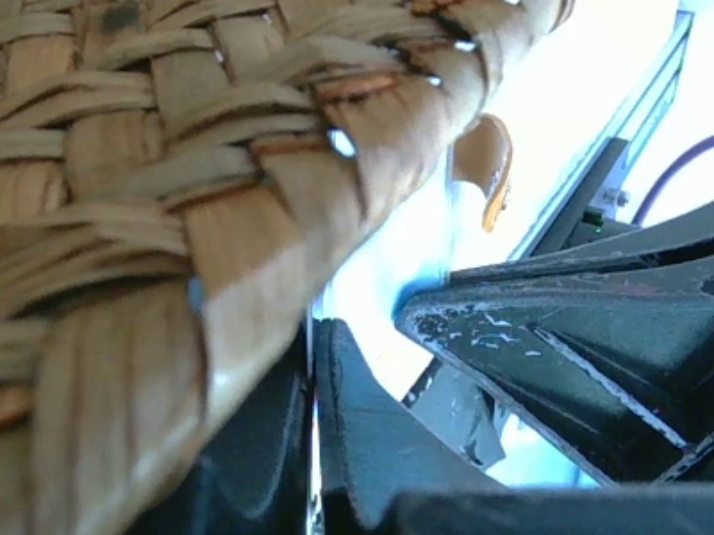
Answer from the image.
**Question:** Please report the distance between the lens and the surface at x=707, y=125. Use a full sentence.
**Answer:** Measured from the camera, the surface at x=707, y=125 is 25.3 in away.

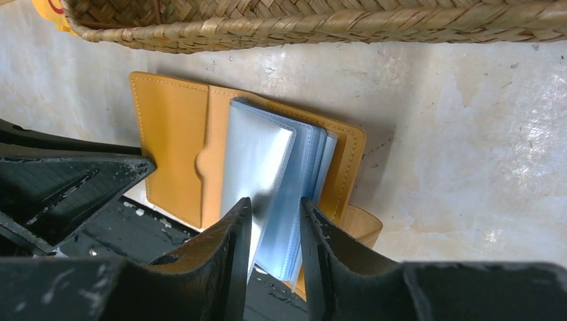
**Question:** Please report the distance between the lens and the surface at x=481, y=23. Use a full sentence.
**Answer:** Measured from the camera, the surface at x=481, y=23 is 2.7 in away.

